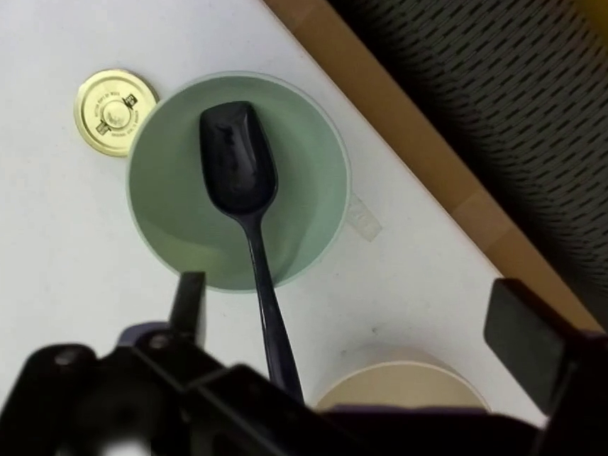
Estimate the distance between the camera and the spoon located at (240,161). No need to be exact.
37 cm

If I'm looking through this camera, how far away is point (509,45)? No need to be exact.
46 cm

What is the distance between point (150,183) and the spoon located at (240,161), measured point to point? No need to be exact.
7 cm

